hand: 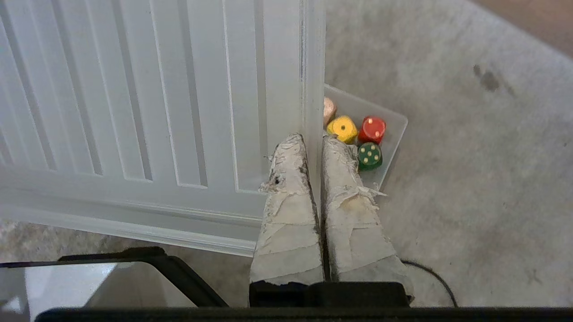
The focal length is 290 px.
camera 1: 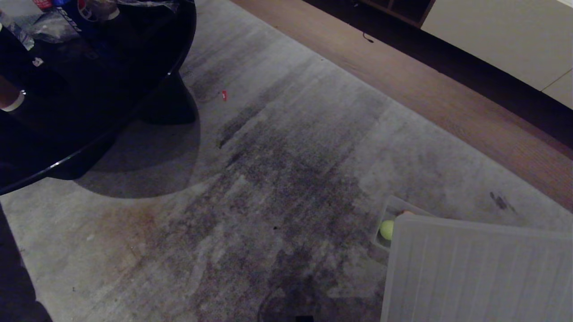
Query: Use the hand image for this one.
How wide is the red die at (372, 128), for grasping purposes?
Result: About 5.0 centimeters
